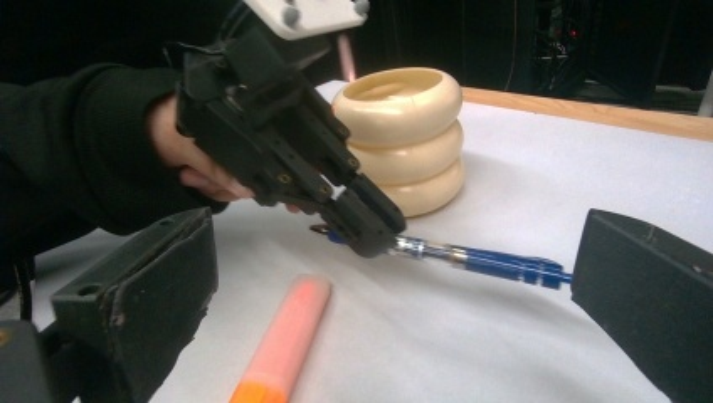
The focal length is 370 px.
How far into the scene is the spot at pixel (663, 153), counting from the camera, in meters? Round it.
~0.31 meters
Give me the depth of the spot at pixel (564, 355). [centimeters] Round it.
~18 centimeters
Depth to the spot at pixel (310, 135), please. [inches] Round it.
~8 inches
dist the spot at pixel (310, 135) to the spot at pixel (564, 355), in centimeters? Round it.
~18 centimeters
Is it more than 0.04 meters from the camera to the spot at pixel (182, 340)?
Yes
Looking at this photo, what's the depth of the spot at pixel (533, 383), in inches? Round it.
~7 inches
